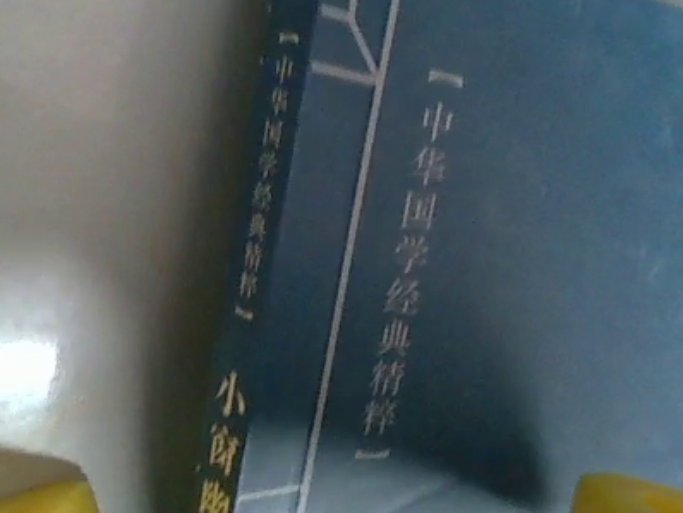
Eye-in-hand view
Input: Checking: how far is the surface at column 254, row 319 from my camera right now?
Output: 7.6cm
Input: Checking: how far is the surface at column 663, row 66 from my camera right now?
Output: 9.4cm
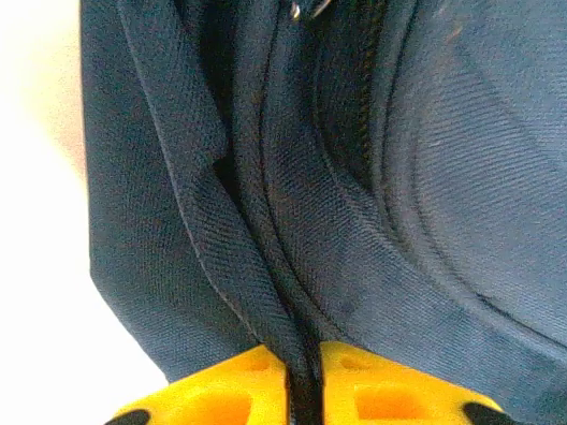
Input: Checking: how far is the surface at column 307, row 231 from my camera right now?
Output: 10.6cm
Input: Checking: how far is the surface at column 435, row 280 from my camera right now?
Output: 12.0cm
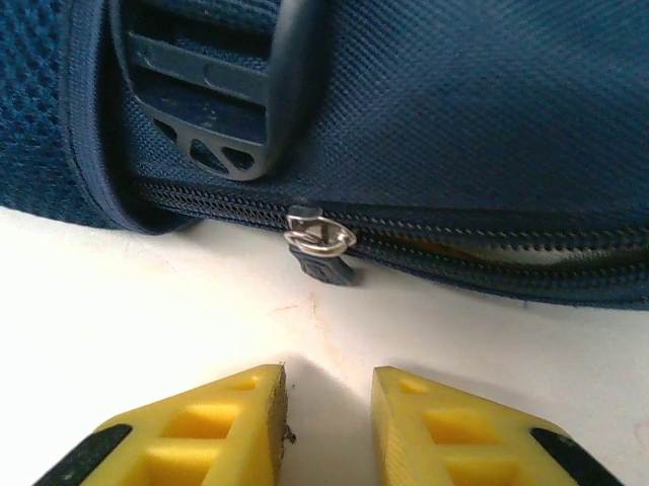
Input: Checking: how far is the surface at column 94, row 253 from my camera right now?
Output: 11.5cm
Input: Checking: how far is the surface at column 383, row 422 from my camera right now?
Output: 7.7cm
